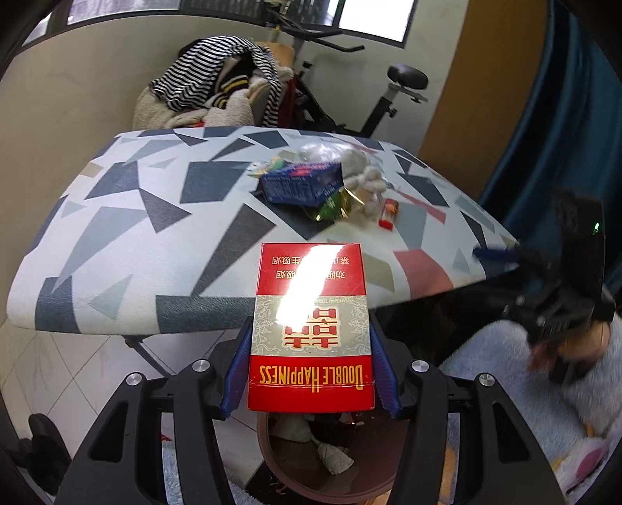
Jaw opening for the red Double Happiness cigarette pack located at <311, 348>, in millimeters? About 54 millimeters.
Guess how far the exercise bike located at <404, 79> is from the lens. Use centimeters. It's roughly 78 centimeters from the lens.
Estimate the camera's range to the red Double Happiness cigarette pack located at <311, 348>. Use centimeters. Estimated at 10 centimeters.
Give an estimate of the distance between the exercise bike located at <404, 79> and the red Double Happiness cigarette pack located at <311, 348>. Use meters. About 1.16 meters.
